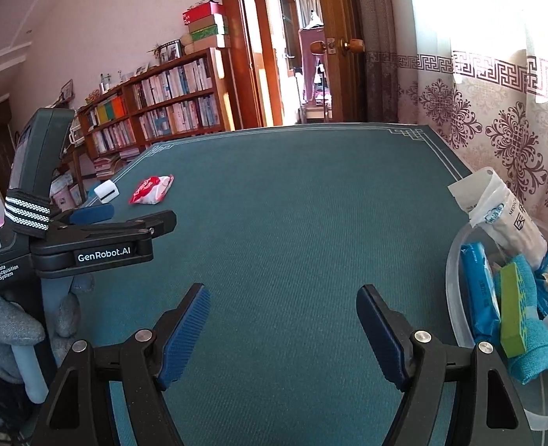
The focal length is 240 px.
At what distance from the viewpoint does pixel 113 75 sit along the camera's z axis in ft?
4.840

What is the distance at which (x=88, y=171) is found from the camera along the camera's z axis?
6.621ft

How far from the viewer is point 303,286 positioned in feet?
0.661

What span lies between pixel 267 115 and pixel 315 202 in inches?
60.15

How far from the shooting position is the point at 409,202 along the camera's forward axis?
0.869 feet

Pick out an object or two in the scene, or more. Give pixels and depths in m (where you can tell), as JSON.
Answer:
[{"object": "turquoise cloth", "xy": [534, 353]}, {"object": "green dotted block", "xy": [515, 309]}, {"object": "white medical pouch", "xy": [505, 219]}, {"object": "blue wipes pack", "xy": [479, 290], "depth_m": 0.110}, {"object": "clear round plastic tub", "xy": [456, 258]}]

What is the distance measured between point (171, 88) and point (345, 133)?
143.1 centimetres

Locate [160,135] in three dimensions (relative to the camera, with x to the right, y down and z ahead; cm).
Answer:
(-85.2, -65.1, 158.6)

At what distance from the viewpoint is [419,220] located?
0.780ft

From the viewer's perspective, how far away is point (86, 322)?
0.624 feet

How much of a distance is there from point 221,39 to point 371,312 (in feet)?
5.217

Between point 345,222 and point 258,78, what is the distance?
1.536 m

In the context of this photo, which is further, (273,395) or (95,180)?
(95,180)

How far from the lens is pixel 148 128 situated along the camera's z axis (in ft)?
5.189

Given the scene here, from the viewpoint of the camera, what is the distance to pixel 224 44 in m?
1.173

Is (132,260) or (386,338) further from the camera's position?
(132,260)

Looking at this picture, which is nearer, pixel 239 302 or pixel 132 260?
pixel 132 260

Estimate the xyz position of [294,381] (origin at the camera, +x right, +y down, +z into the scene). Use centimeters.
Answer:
(1.3, 10.8, 13.8)
